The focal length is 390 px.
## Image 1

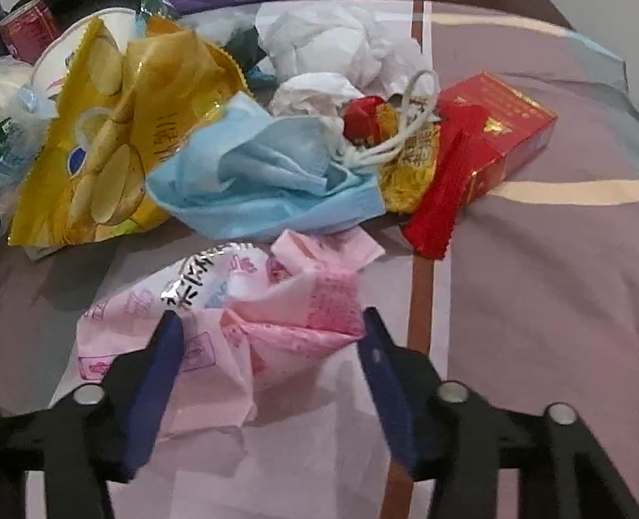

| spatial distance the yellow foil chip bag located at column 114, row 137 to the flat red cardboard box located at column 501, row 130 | 17.8 cm |
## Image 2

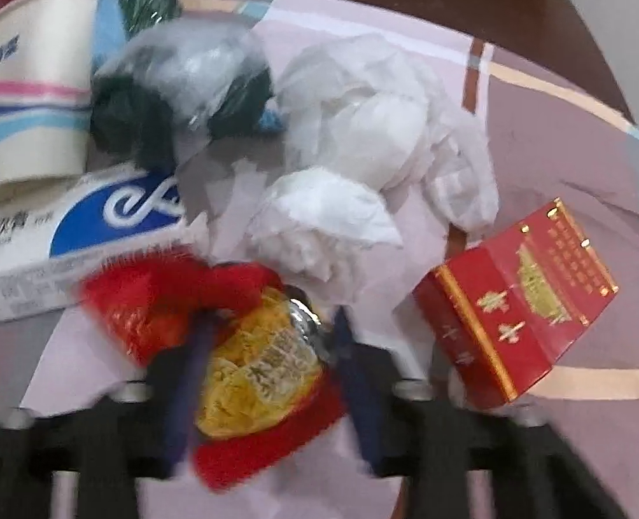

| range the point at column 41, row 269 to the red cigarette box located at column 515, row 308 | 17.6 cm |
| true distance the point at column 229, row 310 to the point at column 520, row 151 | 18.4 cm |
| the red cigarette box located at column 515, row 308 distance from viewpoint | 12.9 cm |
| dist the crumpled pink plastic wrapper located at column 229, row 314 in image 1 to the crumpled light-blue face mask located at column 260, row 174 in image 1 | 5.3 cm |
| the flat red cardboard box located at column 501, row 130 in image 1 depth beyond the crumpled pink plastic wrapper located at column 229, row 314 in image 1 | 6.6 cm |
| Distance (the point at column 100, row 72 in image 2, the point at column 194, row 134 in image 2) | 4.9 cm |
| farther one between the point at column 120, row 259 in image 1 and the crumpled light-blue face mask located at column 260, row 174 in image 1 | The point at column 120, row 259 in image 1 |
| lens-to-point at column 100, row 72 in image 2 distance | 11.5 cm |
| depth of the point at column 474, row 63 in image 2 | 22.9 cm |
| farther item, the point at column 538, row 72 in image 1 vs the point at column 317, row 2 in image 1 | The point at column 317, row 2 in image 1 |
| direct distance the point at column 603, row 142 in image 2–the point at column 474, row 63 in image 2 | 10.9 cm |
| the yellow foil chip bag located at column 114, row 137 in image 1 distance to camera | 13.2 cm |
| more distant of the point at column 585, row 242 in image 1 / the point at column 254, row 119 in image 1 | The point at column 585, row 242 in image 1 |
